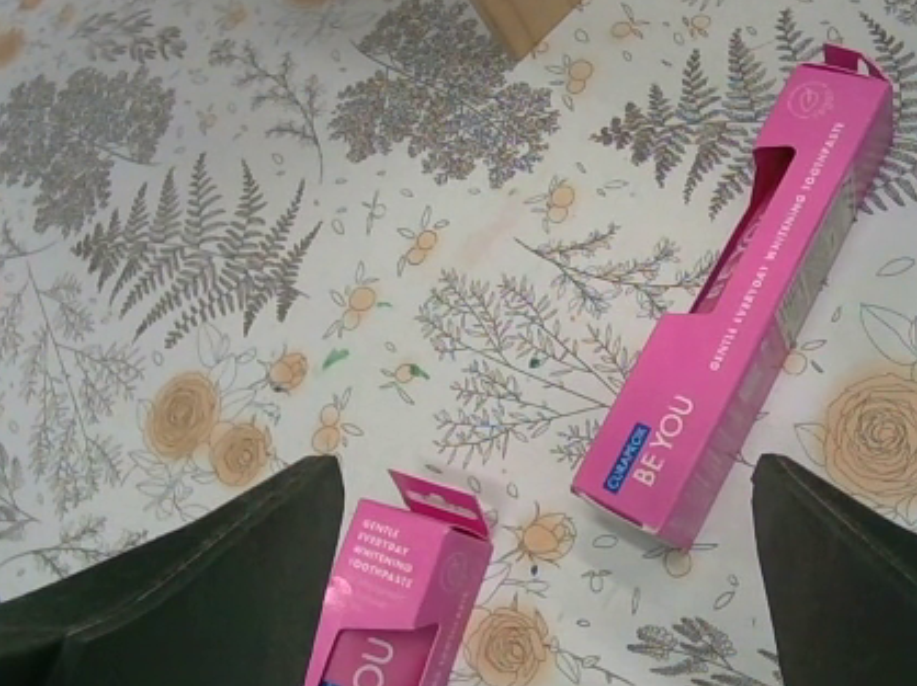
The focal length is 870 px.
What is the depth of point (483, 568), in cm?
29.9
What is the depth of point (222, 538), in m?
0.102
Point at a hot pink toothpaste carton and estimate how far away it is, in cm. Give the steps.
Position in the image: (665, 448)
Edge pixels: (627, 521), (870, 62)
Size in the image = √((870 - 627)² + (521 - 62)²) = 519 px
Physical size ≈ 16.5 cm
Depth = focal length · physical size / size in the image = 870 · 16.5 / 519 = 27.7 cm
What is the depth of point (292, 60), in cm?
43.1
